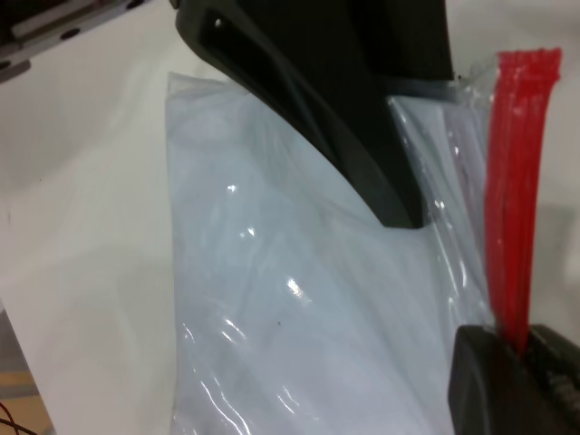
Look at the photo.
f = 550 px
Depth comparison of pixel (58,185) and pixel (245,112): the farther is pixel (58,185).
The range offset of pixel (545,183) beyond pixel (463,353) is 119 millimetres.
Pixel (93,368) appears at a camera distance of 337 millimetres.
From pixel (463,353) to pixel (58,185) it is 319 millimetres.
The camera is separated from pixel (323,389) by 262 millimetres.
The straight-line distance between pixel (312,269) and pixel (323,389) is 57 millimetres.
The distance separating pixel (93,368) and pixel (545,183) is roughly 269 millimetres.
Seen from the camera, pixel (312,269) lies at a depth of 274 millimetres.
